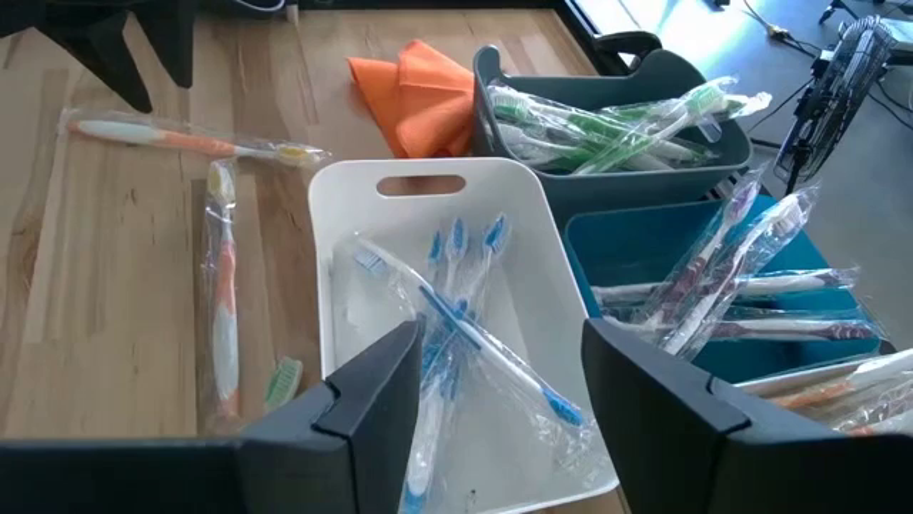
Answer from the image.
> Relative to my gripper, is the white bin at (427, 182) on the left or the right?
Left
